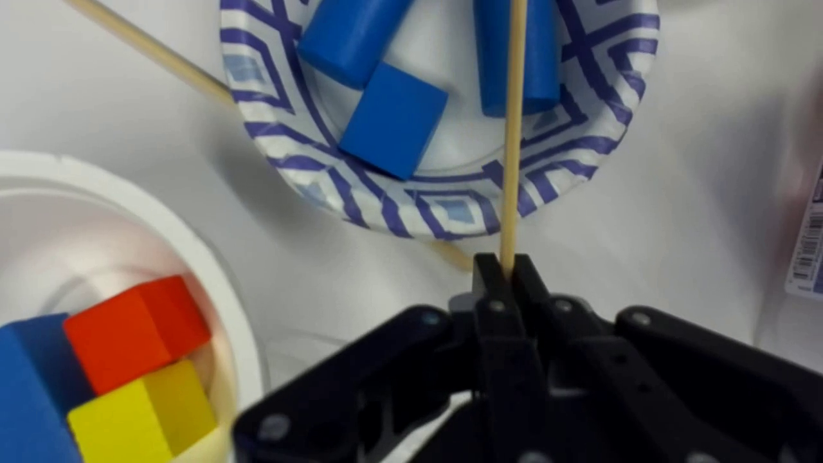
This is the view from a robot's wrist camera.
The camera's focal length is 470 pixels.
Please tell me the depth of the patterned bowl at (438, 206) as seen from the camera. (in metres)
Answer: About 0.167 metres.
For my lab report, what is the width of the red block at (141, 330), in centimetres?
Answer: I'd say 2.8 centimetres.
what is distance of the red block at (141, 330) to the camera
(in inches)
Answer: 6.3 inches.
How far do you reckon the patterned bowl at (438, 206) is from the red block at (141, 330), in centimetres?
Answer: Around 11.0 centimetres.
